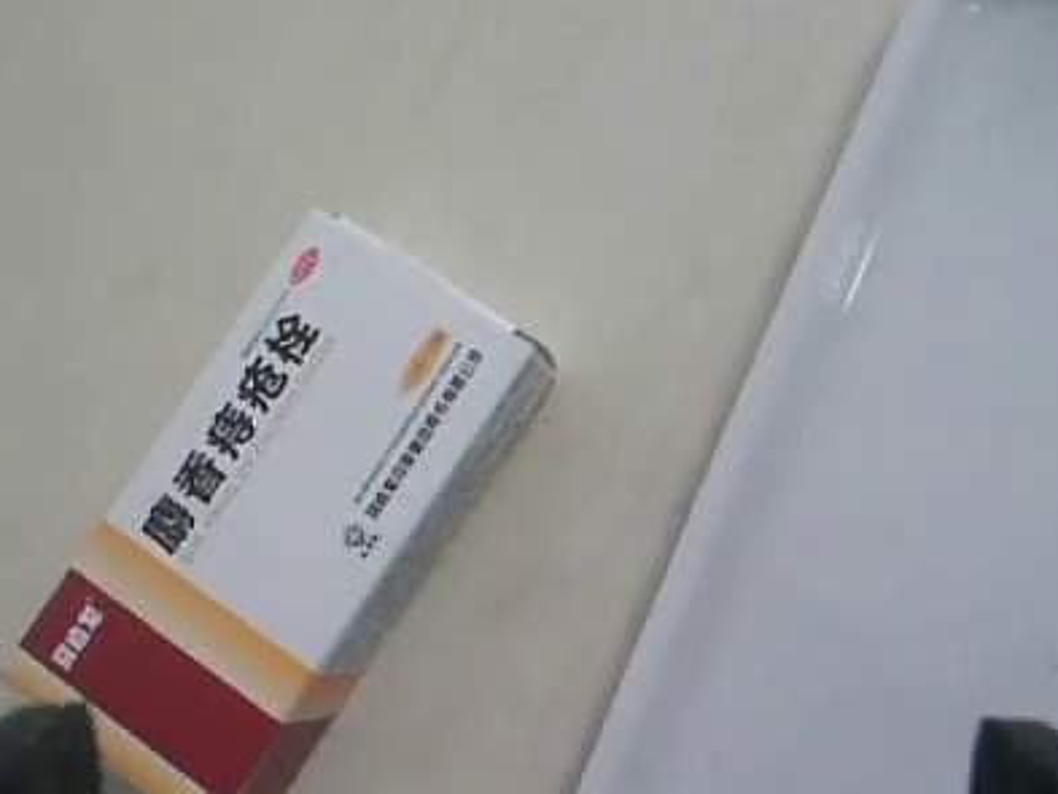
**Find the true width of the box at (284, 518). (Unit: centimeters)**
Around 6 centimeters

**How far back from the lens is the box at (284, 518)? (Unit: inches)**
Around 11 inches

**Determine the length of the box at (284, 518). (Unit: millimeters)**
Around 123 millimeters

